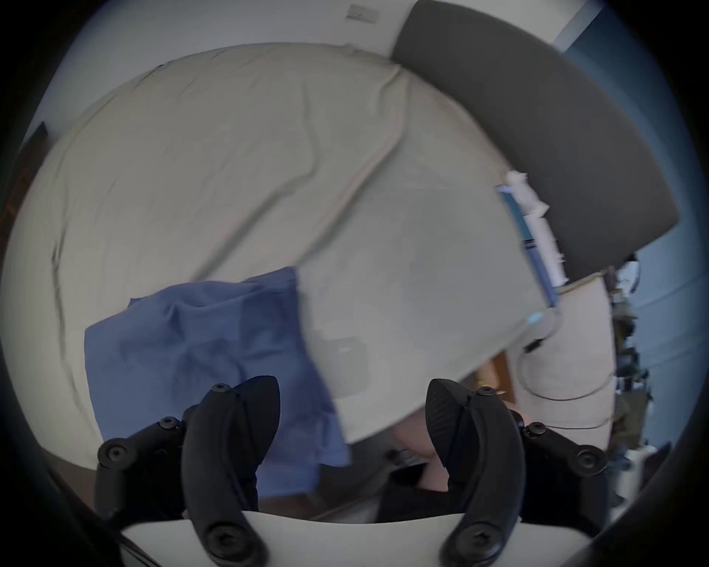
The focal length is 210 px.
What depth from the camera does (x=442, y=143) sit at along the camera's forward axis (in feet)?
1.33

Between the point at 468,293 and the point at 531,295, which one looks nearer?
the point at 468,293

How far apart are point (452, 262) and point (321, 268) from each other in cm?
19.0

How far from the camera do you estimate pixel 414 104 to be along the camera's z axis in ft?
1.51

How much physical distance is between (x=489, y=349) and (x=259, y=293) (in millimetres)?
299

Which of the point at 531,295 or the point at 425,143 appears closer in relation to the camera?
the point at 531,295

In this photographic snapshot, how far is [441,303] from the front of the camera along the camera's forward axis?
0.26 meters

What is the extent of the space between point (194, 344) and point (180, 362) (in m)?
0.02

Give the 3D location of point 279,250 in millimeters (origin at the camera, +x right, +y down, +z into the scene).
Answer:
(-80, -36, 211)

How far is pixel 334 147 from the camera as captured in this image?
285 mm

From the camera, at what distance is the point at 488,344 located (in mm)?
256

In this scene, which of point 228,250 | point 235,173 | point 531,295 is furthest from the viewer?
point 531,295

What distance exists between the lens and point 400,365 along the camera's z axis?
214 millimetres

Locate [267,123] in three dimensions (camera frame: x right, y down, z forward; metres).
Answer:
(-0.147, -0.272, 0.268)

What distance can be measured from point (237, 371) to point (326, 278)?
0.13 m

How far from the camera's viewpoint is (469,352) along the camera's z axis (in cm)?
24.5

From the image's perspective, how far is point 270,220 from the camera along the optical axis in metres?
0.22

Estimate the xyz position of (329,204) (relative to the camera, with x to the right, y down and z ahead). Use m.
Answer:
(-0.031, -0.099, 0.247)

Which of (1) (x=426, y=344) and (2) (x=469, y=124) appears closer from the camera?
(1) (x=426, y=344)

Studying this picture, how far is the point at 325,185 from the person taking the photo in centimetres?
25.5

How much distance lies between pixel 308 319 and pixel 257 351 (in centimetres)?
5.9

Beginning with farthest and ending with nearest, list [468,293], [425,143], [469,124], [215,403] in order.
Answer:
[469,124] → [425,143] → [468,293] → [215,403]

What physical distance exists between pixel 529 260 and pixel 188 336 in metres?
0.59
